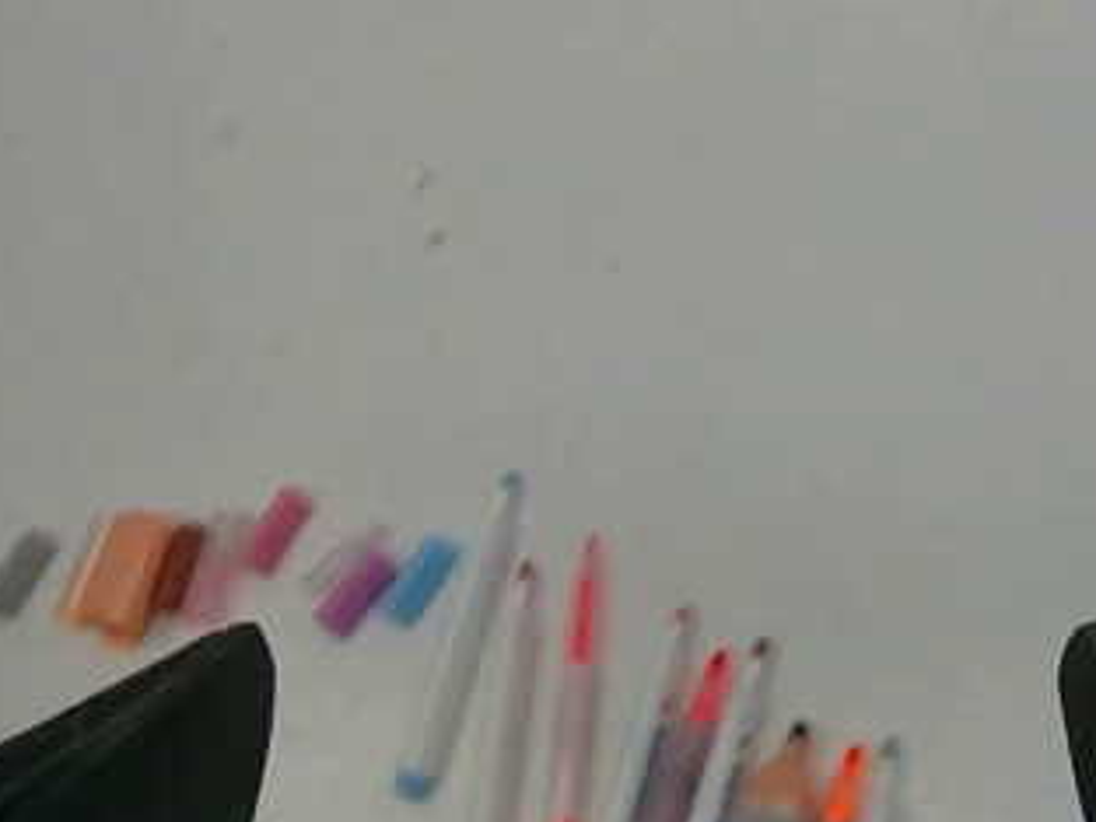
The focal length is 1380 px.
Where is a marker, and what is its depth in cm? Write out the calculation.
Location: (425, 753)
Opposite edges: (410, 800), (521, 490)
Size in pixels = √((521 - 410)² + (800 - 490)²) = 329 px
Actual size ≈ 10.8 cm
Depth = focal length · actual size / size in pixels = 1380 · 10.8 / 329 = 45.3 cm
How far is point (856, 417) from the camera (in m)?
0.469
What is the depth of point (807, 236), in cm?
50.0
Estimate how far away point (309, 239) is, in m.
0.531
